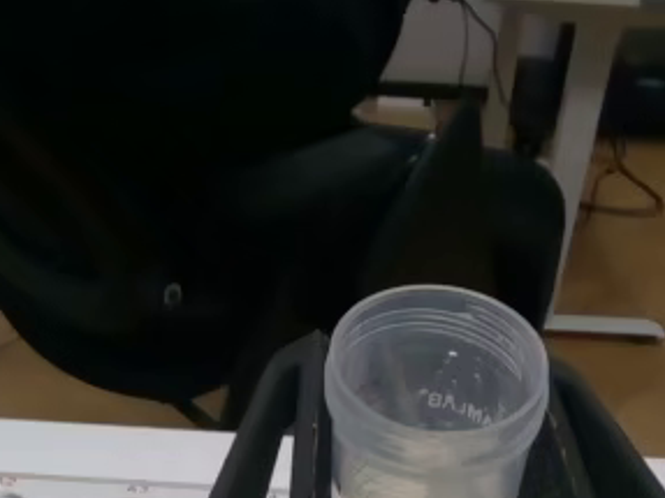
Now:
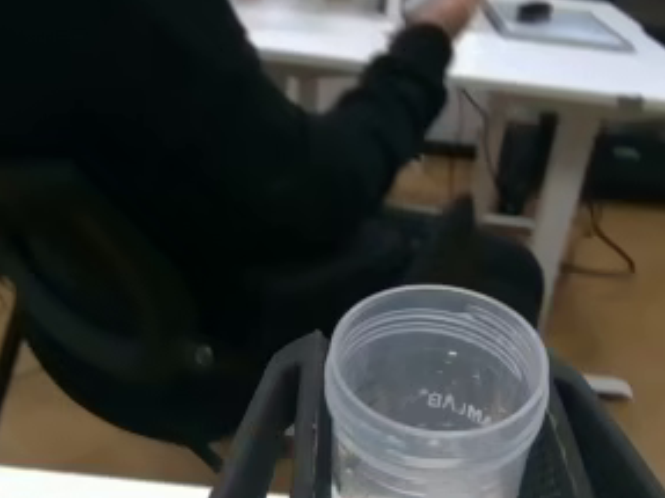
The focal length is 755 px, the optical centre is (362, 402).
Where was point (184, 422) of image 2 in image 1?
[161, 377]
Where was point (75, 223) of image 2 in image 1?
[4, 139]
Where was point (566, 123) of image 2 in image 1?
[583, 35]
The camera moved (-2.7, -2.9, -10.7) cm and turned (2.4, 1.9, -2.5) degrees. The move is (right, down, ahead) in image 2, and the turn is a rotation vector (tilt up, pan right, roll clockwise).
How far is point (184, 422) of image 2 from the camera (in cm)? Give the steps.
Match in image 1: (161, 377)
Lens distortion: small
Corrected for the turn = (161, 377) rotated by (-2.4, -1.9, 2.5) degrees = (135, 399)
Disparity in x = 135 − 184 = -49 px
Pixels from centre = 135 − 362 = -227 px
Depth = (focal length × move right − pixels from centre × move ahead) / disparity = (755 × (-2.7) − (-227) × (-10.7)) / (-49) = (-2038.5 − 2428.9) / (-49) = -4467.4 / (-49) = 91.2 cm
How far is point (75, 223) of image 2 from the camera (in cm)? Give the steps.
Match in image 1: (4, 139)
Lens distortion: small
Corrected for the turn = (4, 139) rotated by (-2.4, -1.9, 2.5) degrees = (-11, 154)
Disparity in x = -11 − 75 = -86 px
Pixels from centre = -11 − 362 = -373 px
Depth = (focal length × move right − pixels from centre × move ahead) / disparity = (755 × (-2.7) − (-373) × (-10.7)) / (-86) = (-2038.5 − 3991.1) / (-86) = -6029.6 / (-86) = 70.1 cm
